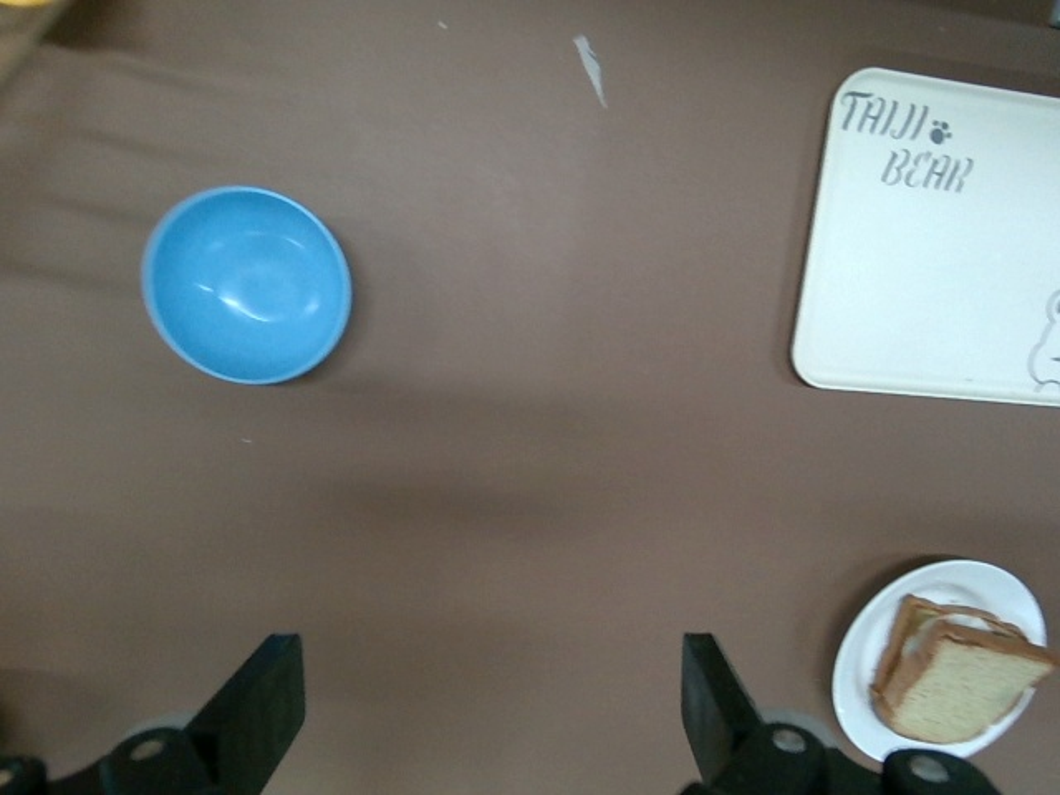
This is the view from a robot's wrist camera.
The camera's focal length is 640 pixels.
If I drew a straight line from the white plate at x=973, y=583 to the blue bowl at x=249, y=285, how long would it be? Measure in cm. About 68.9 cm.
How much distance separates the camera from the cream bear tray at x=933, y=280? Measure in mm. About 559 mm.
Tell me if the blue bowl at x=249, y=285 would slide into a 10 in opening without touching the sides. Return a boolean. True
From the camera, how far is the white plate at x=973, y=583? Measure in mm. About 602 mm.
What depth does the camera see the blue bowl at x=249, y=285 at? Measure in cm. About 47.3 cm.
